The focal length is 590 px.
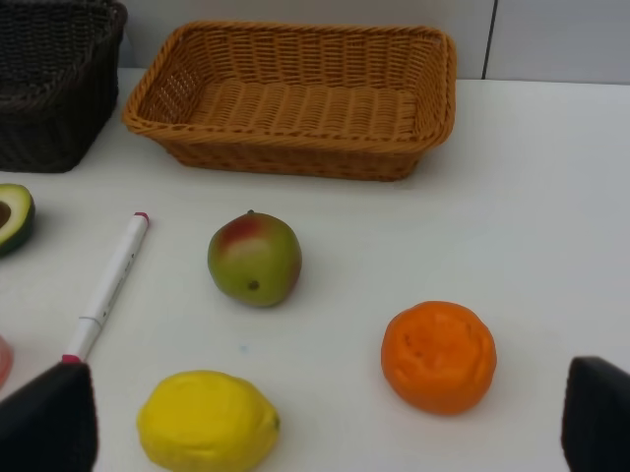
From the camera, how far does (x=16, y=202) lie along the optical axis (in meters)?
0.512

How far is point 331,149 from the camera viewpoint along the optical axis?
1.645 ft

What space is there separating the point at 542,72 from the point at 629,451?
622mm

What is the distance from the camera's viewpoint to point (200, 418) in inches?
13.66

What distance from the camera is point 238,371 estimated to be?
1.405 feet

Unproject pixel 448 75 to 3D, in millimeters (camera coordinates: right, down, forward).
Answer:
(125, -153, 556)

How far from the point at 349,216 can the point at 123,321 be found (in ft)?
0.688

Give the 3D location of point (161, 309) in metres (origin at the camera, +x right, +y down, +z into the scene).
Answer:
(-0.120, 0.055, 0.471)

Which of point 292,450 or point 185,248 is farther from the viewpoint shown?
point 185,248

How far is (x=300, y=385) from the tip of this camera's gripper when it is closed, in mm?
306

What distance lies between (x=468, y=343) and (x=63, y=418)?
0.995 feet

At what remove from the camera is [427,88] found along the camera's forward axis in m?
0.596

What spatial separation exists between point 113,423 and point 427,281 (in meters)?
0.254

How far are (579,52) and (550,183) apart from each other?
0.177 metres

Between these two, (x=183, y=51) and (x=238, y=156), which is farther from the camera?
(x=183, y=51)

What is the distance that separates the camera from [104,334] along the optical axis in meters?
0.458

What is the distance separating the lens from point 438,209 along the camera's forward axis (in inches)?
20.84

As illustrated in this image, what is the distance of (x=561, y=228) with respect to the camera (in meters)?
0.504

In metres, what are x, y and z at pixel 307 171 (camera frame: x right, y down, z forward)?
(-0.006, -0.064, 0.558)

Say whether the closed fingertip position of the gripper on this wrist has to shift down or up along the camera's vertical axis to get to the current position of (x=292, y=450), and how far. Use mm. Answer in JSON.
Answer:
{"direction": "down", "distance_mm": 106}

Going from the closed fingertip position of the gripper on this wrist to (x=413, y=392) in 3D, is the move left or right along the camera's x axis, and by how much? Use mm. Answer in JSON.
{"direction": "right", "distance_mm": 58}

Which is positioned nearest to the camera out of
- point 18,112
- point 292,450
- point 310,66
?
point 292,450

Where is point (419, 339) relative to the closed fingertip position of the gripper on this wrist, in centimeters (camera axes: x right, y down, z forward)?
(6.3, 3.4, 26.0)

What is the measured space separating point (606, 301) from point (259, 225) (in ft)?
0.875

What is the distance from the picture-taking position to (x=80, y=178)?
587 mm

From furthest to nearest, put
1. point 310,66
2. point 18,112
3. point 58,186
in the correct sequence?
point 310,66 → point 58,186 → point 18,112

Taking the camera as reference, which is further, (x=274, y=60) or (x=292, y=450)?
(x=274, y=60)
